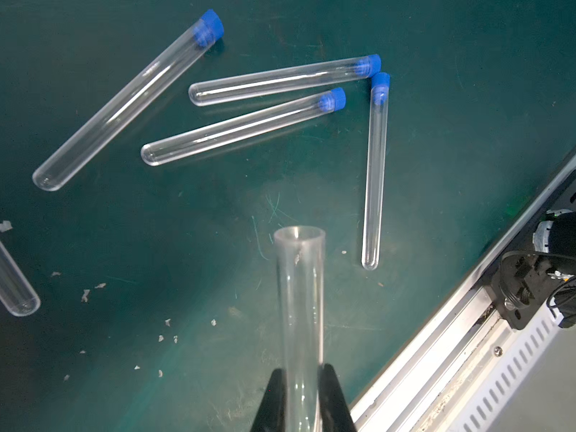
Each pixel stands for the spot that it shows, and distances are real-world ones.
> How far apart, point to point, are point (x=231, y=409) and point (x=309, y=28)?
About 11.5 inches.
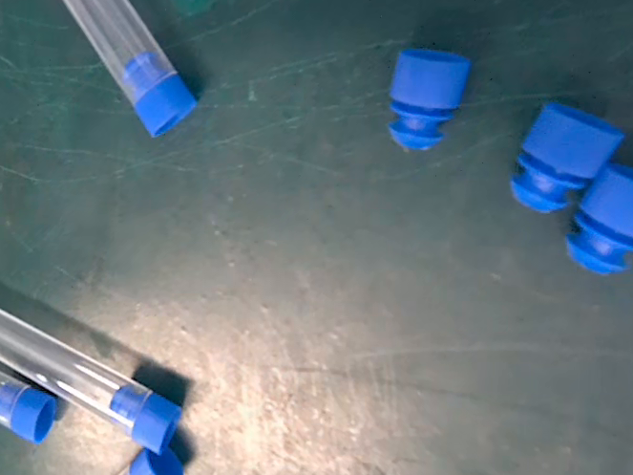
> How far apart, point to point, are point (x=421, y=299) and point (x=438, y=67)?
About 2.3 inches.
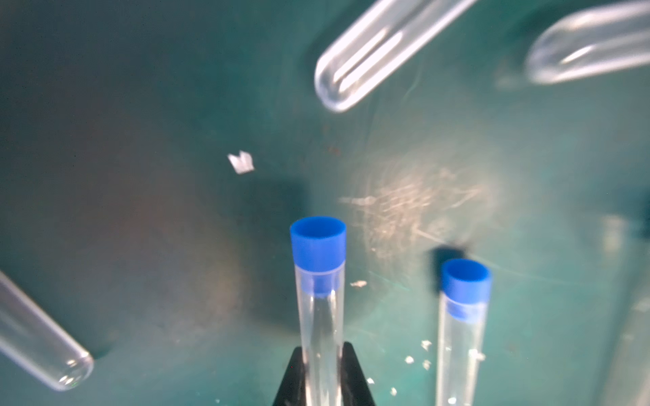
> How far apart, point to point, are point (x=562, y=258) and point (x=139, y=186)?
About 6.5 inches.
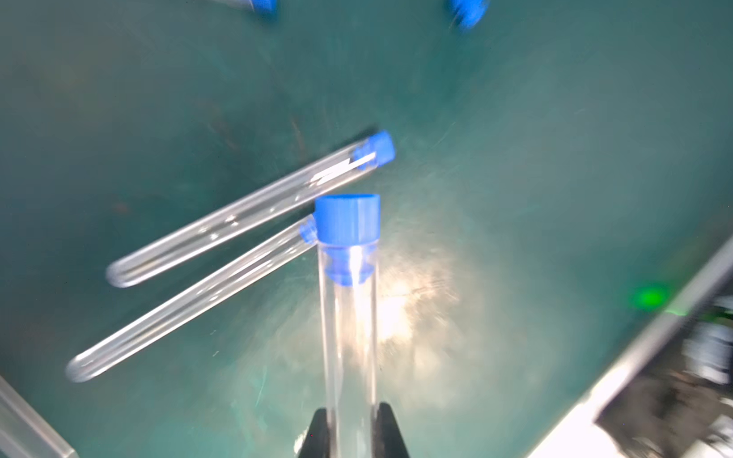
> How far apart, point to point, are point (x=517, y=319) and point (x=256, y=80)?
About 8.0 inches.
